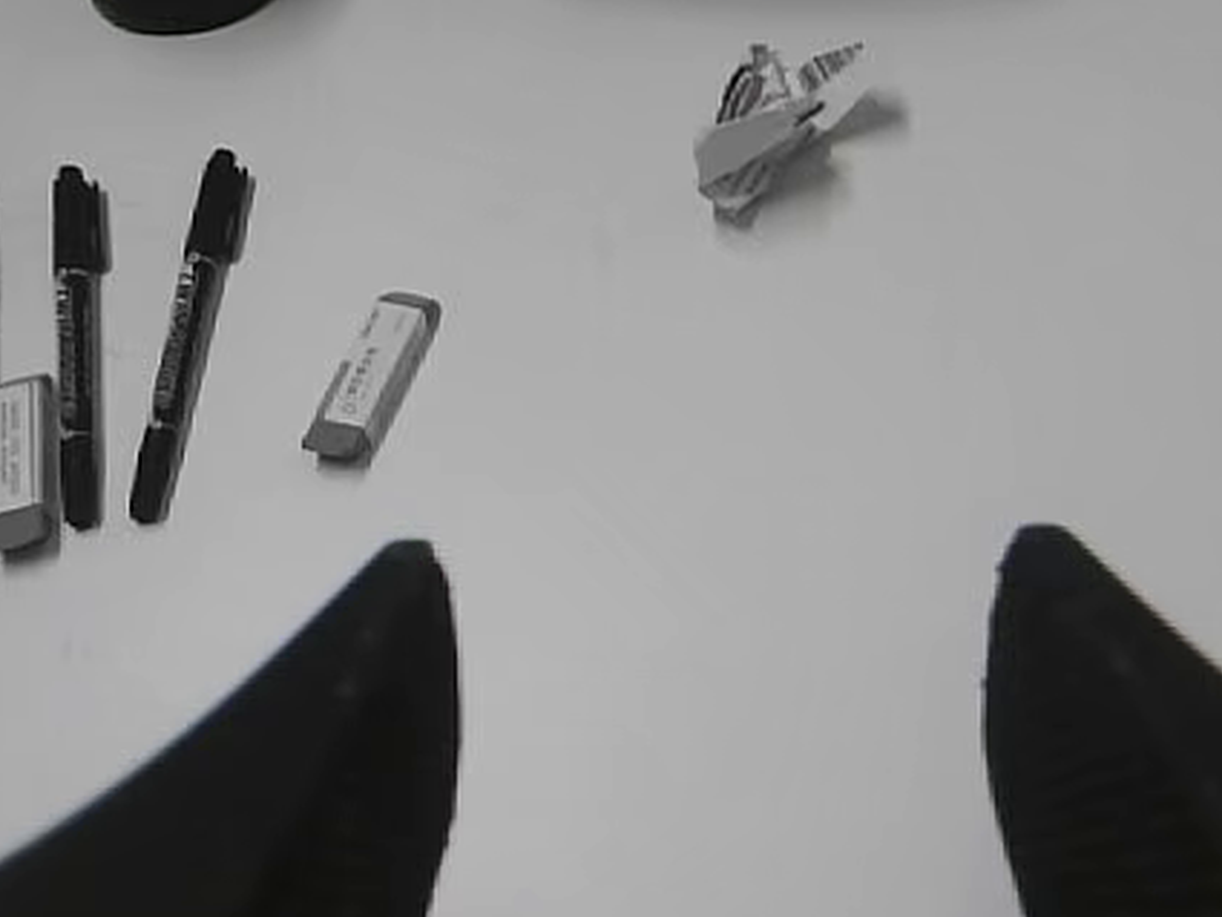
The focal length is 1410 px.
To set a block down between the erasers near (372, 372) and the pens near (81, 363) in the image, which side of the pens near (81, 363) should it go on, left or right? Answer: right
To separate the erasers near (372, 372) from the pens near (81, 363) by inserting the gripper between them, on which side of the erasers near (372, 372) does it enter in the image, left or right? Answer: left
